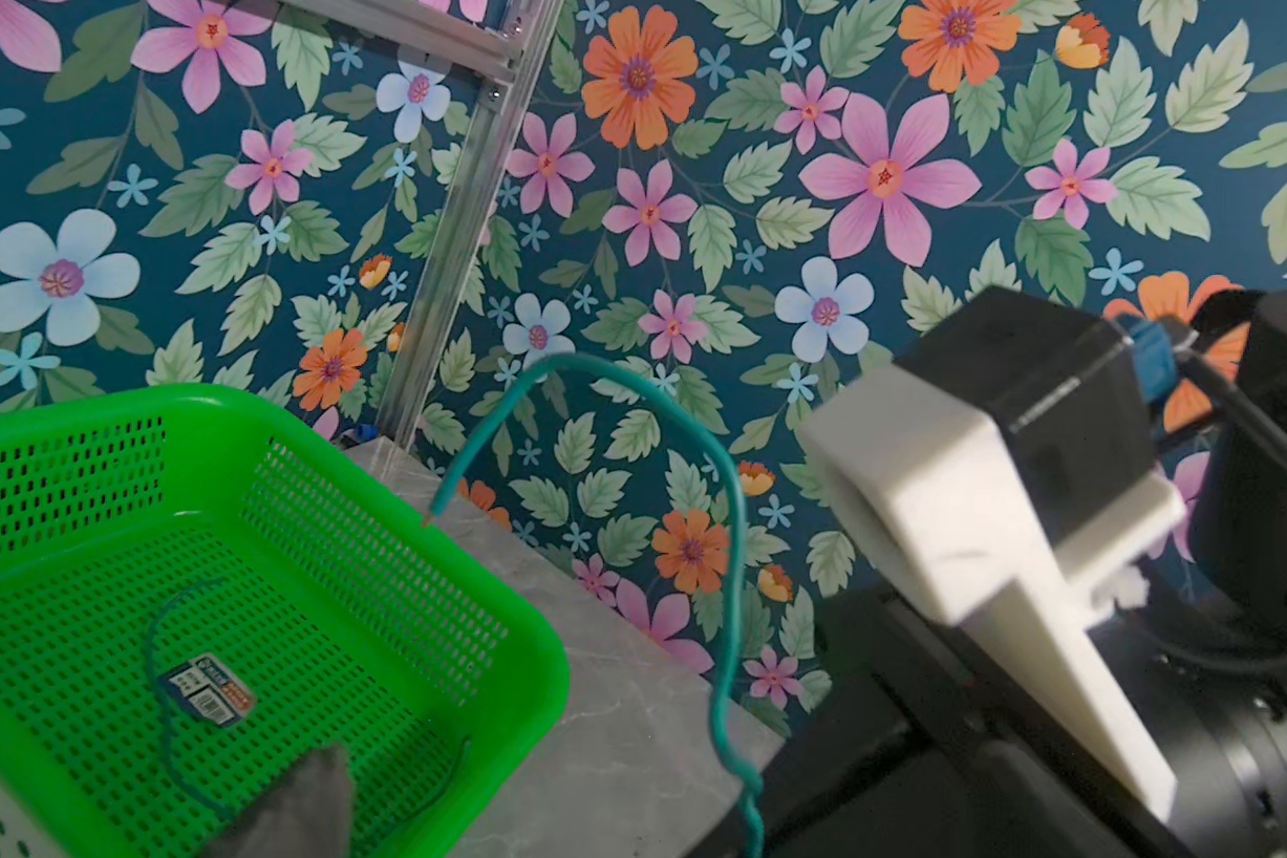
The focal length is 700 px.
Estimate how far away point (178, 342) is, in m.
0.551
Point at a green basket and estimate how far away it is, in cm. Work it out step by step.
Pixel: (9, 539)
Edges: (19, 797), (318, 436)
Apparent span = √((318 − 19)² + (797 − 436)²) = 469 px
Real span ≈ 28.2 cm
Depth = focal length × real span ÷ apparent span = 700 × 28.2 ÷ 469 = 42.1 cm
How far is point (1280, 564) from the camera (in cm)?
14.4
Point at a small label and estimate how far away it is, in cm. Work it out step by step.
Pixel: (206, 687)
Edges: (182, 665), (240, 721)
Apparent span = √((240 − 182)² + (721 − 665)²) = 81 px
Real span ≈ 5.2 cm
Depth = focal length × real span ÷ apparent span = 700 × 5.2 ÷ 81 = 44.9 cm
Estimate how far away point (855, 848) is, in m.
0.132
